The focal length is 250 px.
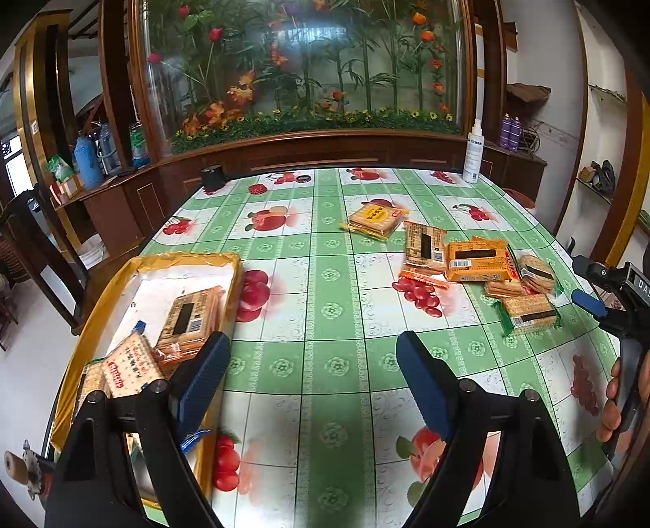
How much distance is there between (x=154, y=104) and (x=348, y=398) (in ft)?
5.180

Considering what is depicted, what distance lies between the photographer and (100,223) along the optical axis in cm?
117.6

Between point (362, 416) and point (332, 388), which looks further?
point (332, 388)

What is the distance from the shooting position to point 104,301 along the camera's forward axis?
0.793ft

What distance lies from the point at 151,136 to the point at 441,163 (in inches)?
65.22

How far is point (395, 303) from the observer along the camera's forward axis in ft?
0.889

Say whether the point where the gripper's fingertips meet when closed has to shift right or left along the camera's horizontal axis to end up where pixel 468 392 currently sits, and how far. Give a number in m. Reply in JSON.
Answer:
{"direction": "right", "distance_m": 0.053}

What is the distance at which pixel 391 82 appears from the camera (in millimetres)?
1013

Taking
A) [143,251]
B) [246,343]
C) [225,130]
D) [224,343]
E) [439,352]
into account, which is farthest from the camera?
[225,130]

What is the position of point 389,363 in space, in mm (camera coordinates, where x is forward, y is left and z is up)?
(216, -74, -92)

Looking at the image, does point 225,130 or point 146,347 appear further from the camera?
point 225,130

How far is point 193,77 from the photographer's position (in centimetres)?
91.9

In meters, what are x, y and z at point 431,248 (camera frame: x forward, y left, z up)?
(0.309, -0.160, 0.023)

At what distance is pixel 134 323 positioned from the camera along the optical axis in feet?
0.864

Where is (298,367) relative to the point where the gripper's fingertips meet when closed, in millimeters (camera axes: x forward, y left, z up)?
(92, 12, -61)

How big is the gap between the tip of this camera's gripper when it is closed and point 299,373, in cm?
10.9

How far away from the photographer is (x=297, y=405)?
19.3 cm

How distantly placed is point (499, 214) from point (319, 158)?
977 millimetres

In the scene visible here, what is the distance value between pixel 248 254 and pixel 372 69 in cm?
124.0

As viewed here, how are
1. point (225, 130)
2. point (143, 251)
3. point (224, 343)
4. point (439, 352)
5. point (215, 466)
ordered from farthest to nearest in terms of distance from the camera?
1. point (225, 130)
2. point (143, 251)
3. point (439, 352)
4. point (215, 466)
5. point (224, 343)

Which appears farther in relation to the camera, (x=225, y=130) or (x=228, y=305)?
(x=225, y=130)

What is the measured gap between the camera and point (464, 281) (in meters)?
0.286

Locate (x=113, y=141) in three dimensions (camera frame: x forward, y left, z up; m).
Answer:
(1.003, 1.190, 0.749)

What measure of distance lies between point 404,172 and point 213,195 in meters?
0.487

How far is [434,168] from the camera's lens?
609 millimetres

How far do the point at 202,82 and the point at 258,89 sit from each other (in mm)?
313

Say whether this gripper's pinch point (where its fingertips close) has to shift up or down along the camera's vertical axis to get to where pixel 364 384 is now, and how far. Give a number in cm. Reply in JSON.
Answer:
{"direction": "down", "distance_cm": 7.1}
